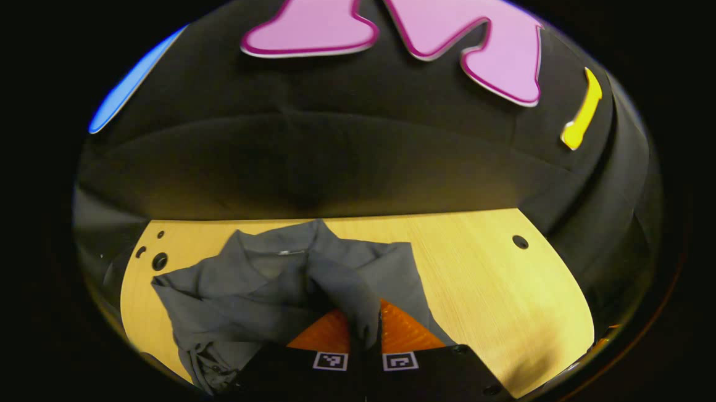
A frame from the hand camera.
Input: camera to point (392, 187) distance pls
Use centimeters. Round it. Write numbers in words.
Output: thirty-one centimetres
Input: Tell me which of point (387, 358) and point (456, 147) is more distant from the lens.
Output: point (456, 147)
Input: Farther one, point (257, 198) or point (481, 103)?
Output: point (257, 198)
